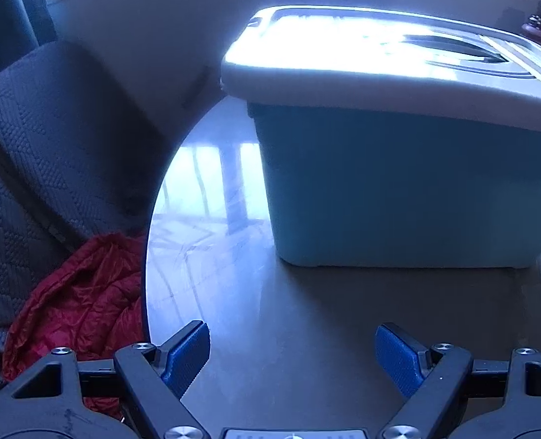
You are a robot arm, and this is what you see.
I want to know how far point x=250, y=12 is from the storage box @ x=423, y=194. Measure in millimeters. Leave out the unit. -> 687
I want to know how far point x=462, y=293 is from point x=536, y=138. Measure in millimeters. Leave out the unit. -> 163
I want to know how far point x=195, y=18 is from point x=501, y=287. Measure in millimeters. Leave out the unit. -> 818
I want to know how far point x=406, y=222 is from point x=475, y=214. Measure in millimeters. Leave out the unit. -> 60
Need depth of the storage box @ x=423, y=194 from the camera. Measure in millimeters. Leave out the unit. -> 259
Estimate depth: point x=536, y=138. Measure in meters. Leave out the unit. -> 0.210
